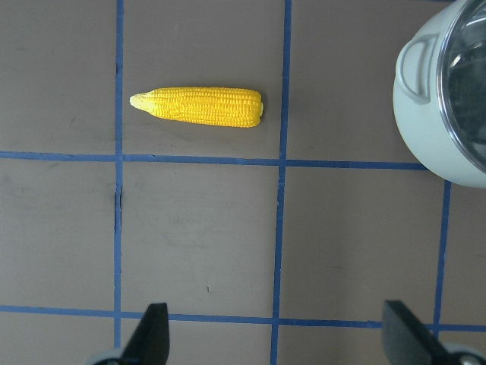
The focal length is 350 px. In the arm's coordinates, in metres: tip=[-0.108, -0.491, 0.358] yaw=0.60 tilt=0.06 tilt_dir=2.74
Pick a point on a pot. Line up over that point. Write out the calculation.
Pot: pixel (439, 87)
Going straight down, the gripper lands at: (261, 208)
Offset right in the image: about 0.187 m
Offset up in the image: about 0.144 m
Image right, in the arm's axes = (cos(yaw), sin(yaw)) = (cos(0.60), sin(0.60)) = (0.825, 0.565)
Image up, in the arm's axes = (-sin(yaw), cos(yaw)) = (-0.565, 0.825)
Move = offset right * image right + offset up * image up = 0.187 * (0.825, 0.565) + 0.144 * (-0.565, 0.825) = (0.073, 0.224) m
New position = tip + move = (-0.108, -0.491) + (0.073, 0.224) = (-0.035, -0.267) m
Length of the move = sqrt(0.073^2 + 0.224^2) = 0.236 m
Lined up before moving (within 0.02 m)? 0.236 >= 0.02, so no
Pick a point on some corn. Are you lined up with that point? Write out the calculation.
Corn: pixel (225, 106)
Going straight down, the gripper lands at: (261, 208)
Offset right in the image: about -0.047 m
Offset up in the image: about 0.141 m
Image right, in the arm's axes = (cos(yaw), sin(yaw)) = (cos(0.60), sin(0.60)) = (0.825, 0.565)
Image up, in the arm's axes = (-sin(yaw), cos(yaw)) = (-0.565, 0.825)
Move = offset right * image right + offset up * image up = -0.047 * (0.825, 0.565) + 0.141 * (-0.565, 0.825) = (-0.118, 0.090) m
New position = tip + move = (-0.108, -0.491) + (-0.118, 0.090) = (-0.226, -0.401) m
Length of the move = sqrt((-0.118)^2 + 0.090^2) = 0.148 m
Lined up (within 0.02 m)? 0.148 >= 0.02, so no
